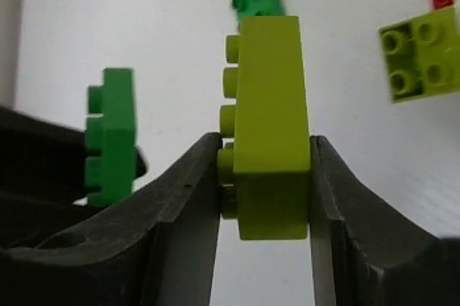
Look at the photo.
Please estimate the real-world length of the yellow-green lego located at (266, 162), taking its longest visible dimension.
6.9 centimetres
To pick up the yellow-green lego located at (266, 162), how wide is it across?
2.4 centimetres
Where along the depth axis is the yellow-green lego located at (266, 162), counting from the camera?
12.8 centimetres
